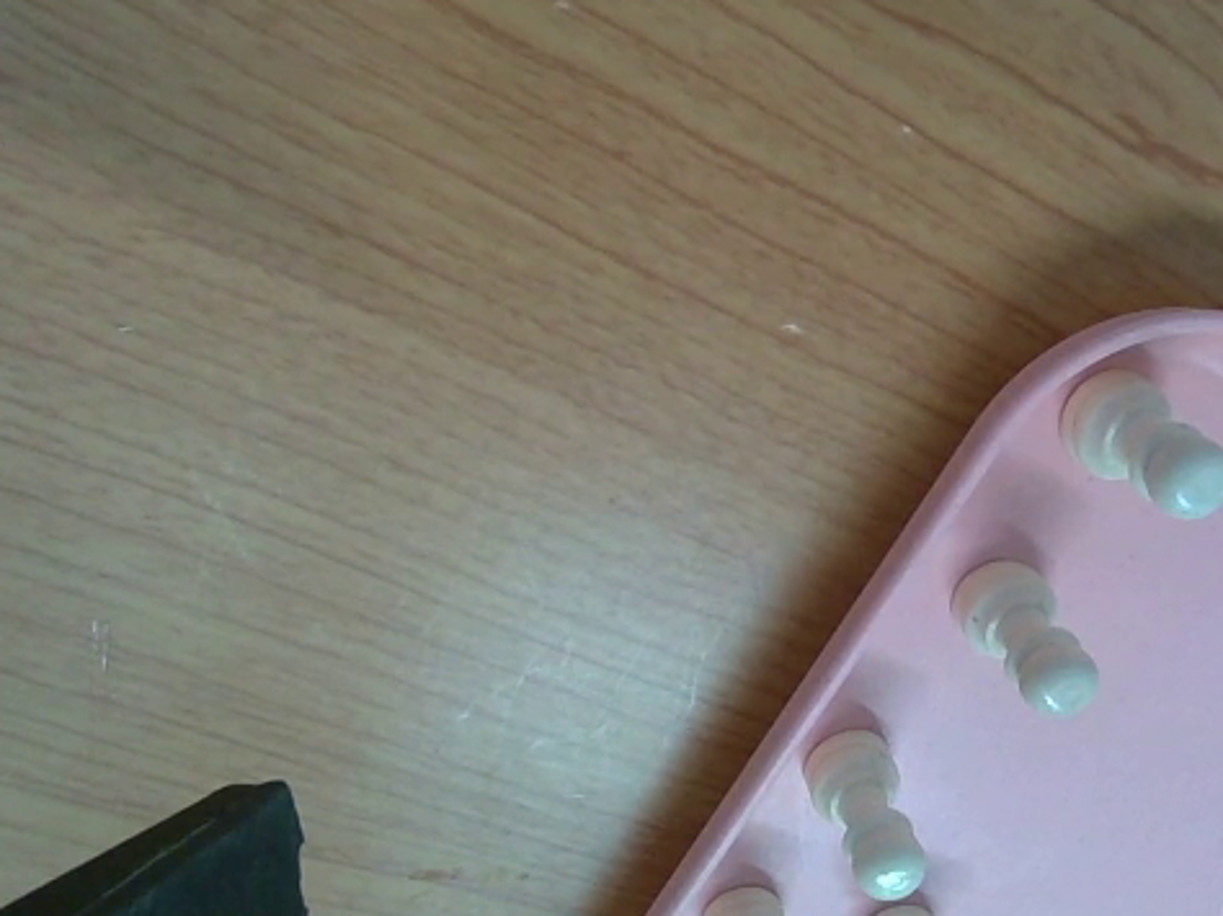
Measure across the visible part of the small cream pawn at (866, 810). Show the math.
Real span ≈ 2.8 cm
Edge pixels: (833, 735), (904, 896)
Span in pixels = √((904 - 833)² + (896 - 735)²) = 176 px
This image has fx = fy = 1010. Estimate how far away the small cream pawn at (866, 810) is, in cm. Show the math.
Distance = focal length × real span / span in pixels = 1010 × 2.8 / 176 = 16.1 cm
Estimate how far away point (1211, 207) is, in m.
0.15
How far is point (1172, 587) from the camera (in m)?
0.17
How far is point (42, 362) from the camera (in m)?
0.13
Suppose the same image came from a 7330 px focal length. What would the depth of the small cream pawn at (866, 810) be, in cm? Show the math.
Distance = focal length × real span / span in pixels = 7330 × 2.8 / 176 = 116.6 cm
